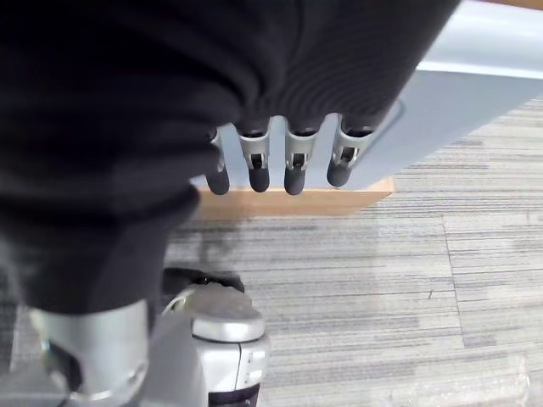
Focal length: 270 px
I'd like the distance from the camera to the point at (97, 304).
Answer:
approx. 7 centimeters
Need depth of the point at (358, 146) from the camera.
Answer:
approx. 14 centimeters
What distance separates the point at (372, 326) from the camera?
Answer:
approx. 59 centimeters
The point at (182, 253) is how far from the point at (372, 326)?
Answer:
approx. 44 centimeters
